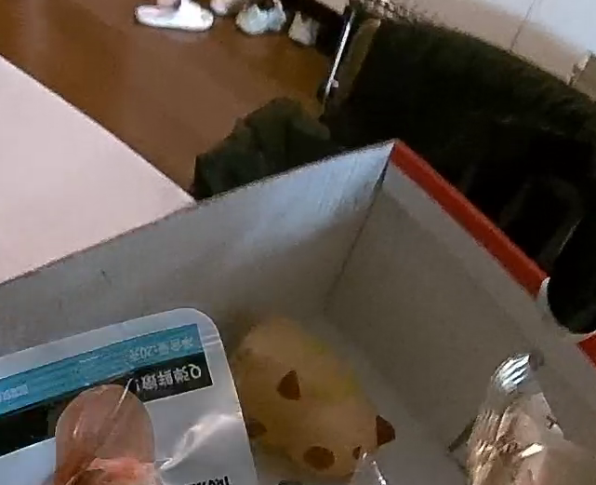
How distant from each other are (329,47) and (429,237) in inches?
76.02

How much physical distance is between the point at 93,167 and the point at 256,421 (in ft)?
0.611

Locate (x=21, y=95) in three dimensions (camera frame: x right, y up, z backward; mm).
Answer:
(-172, 98, -410)

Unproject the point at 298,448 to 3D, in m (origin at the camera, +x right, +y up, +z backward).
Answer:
(0.002, -0.079, -0.262)

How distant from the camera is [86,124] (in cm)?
40.6

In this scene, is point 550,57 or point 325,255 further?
point 550,57

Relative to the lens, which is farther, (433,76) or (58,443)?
(433,76)

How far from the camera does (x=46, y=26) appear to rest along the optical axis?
1.879m

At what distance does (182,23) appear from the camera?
6.615 feet

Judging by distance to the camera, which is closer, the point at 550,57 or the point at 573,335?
the point at 573,335

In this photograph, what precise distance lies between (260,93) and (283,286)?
164.4 cm

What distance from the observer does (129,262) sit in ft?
0.723

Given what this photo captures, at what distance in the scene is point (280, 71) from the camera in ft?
6.560

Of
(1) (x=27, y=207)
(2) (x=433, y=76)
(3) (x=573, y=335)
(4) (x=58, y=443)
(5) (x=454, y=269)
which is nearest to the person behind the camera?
(4) (x=58, y=443)

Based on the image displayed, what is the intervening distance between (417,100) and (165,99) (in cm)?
122.3

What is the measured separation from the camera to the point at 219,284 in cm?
26.8

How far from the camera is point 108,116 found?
1642 mm

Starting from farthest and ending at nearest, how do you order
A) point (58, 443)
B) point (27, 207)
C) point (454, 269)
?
point (27, 207), point (454, 269), point (58, 443)

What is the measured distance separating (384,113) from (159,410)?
1.812ft

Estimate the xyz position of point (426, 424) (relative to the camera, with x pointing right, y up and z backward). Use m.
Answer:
(0.063, -0.083, -0.317)

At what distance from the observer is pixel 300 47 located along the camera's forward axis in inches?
84.11

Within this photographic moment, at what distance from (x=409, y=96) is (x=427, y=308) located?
0.377m

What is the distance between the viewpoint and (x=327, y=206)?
0.946 feet
